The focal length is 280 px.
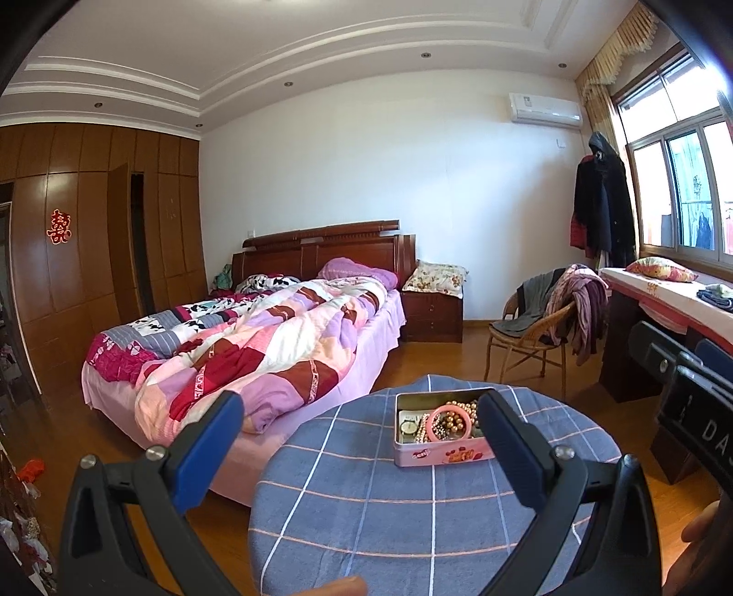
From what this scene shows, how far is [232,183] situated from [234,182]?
3.9 centimetres

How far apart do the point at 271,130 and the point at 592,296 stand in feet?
11.198

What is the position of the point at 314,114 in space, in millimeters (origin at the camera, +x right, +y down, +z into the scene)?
(-484, -2173, 2506)

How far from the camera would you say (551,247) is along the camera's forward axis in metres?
2.153

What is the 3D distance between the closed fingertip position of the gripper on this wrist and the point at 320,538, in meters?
0.273

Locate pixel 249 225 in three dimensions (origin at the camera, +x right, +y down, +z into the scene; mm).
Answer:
(-1280, -1030, 3040)

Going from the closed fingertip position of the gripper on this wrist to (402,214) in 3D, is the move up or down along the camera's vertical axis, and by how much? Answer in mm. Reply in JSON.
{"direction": "up", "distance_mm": 959}

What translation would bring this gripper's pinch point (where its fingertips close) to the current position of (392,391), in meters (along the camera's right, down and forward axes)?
(0.074, 0.136, 0.454)

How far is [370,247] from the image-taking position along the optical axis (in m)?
2.495

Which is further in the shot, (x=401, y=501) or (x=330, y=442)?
(x=330, y=442)

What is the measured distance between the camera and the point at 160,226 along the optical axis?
2.576 m

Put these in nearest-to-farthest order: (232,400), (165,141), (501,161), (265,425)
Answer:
(232,400) < (265,425) < (501,161) < (165,141)

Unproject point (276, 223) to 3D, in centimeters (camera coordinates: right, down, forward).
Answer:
(-91.5, -99.6, 293.2)

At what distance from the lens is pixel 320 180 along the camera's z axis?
8.785 ft

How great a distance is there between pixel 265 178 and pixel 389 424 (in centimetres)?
315.0

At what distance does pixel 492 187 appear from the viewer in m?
2.206

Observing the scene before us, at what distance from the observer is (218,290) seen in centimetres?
298.3

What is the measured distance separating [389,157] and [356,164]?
0.340 meters

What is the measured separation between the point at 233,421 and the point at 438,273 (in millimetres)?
2353

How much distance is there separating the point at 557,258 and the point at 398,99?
2223 millimetres

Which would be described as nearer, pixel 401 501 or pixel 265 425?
pixel 401 501

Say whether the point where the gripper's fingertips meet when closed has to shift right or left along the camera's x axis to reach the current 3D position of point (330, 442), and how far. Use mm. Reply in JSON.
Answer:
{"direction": "left", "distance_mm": 46}

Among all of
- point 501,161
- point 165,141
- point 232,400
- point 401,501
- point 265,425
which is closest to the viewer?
point 232,400

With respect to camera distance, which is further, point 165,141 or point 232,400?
point 165,141

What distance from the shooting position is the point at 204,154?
9.906ft

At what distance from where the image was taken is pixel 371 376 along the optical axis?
4.717ft

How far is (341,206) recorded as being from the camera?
2.673 m
